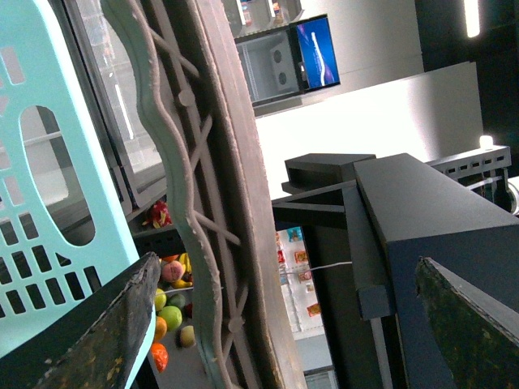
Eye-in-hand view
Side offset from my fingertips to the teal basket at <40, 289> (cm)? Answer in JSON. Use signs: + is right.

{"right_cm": -18.1}

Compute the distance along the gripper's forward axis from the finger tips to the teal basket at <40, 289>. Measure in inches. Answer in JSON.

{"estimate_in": 4.2}

